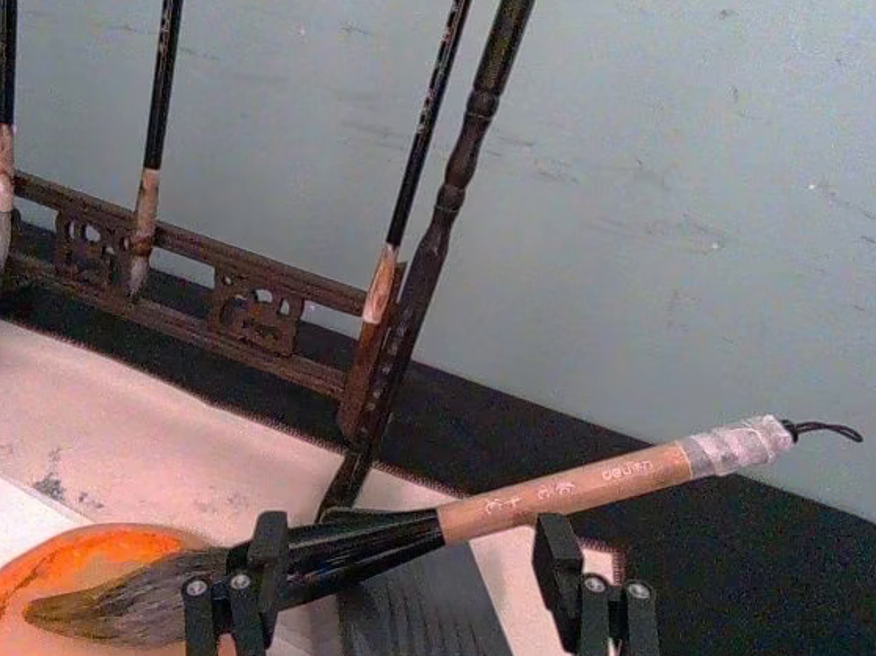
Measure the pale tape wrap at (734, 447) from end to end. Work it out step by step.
Physical size ≈ 3.1 cm
Edges: (689, 461), (787, 431)
Size in pixels = √((787 - 689)² + (461 - 431)²) = 102 px
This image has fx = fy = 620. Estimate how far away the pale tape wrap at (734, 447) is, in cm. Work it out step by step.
Depth = focal length · physical size / size in pixels = 620 · 3.1 / 102 = 18.8 cm
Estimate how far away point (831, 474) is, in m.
0.446
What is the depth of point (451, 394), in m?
0.458
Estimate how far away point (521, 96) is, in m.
0.408
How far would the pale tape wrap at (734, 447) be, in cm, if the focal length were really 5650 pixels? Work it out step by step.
Depth = focal length · physical size / size in pixels = 5650 · 3.1 / 102 = 171.7 cm
